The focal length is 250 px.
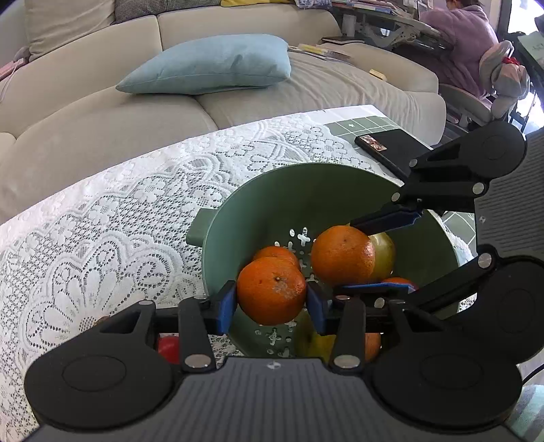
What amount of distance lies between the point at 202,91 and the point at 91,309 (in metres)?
0.56

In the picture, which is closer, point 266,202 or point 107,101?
point 266,202

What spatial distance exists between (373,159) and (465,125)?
1.84m

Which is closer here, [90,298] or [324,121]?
[90,298]

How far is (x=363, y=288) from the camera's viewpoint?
0.14 m

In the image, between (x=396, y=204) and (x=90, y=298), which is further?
(x=90, y=298)

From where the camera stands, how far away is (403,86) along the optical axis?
79.3 cm

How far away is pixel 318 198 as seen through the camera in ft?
0.83

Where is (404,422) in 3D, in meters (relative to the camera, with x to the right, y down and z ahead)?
(0.027, 0.040, 0.035)

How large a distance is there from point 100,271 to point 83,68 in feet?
3.22

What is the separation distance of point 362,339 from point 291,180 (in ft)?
0.59

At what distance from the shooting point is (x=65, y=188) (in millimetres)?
339

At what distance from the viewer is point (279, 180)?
0.23 m

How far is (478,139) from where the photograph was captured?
0.346 feet

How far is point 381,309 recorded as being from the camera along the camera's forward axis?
3.94 inches

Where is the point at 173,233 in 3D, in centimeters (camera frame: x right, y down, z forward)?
(-11.5, 0.7, 27.9)

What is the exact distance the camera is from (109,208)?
0.30m

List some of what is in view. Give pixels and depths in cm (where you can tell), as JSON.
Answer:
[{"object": "lace cloth", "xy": [119, 217]}, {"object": "orange", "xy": [272, 289], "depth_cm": 13.7}, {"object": "red fruit", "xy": [168, 348], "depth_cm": 17.0}, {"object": "yellow-green fruit", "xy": [384, 255], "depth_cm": 19.8}, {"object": "green colander bowl", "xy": [272, 190], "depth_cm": 22.7}, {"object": "black phone", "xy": [390, 147], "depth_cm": 40.2}]
